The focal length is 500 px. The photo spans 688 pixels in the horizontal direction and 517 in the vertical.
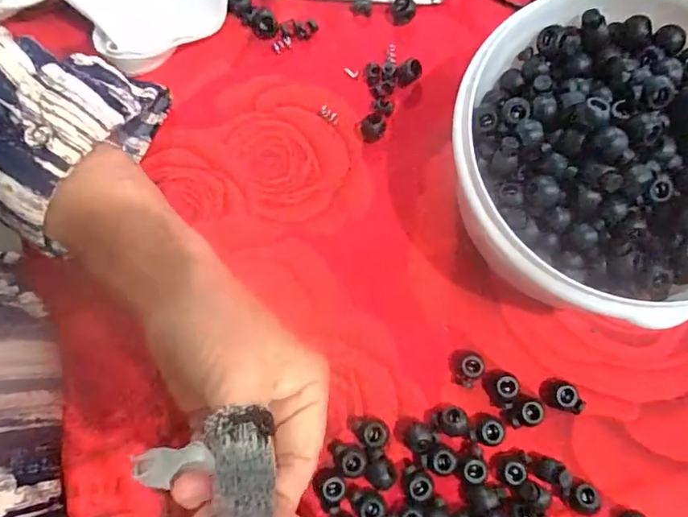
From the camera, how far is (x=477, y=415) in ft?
0.883

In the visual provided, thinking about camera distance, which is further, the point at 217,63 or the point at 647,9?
the point at 217,63

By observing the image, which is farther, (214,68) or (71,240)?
(214,68)

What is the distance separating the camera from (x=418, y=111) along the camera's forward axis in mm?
312

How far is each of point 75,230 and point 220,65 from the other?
0.137 m

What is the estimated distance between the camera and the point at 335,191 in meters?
0.305

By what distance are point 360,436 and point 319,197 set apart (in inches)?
5.45

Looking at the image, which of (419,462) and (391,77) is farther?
(391,77)

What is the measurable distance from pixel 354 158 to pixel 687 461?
251 millimetres

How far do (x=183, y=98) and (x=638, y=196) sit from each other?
26.3 centimetres

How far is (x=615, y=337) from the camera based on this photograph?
0.272 metres

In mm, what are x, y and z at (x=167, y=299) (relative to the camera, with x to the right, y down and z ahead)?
(-79, 19, 234)

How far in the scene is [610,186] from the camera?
0.230 meters

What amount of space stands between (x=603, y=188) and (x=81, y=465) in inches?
11.58

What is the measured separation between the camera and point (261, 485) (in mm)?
196

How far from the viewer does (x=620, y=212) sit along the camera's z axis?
0.239 m

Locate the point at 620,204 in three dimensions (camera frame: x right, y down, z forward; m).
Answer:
(0.137, -0.027, 0.238)

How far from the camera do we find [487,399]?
0.888ft

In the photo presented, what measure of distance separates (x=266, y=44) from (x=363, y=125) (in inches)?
3.38

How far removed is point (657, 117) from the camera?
0.228 metres

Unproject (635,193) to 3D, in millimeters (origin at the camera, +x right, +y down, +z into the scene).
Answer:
(143, -32, 236)
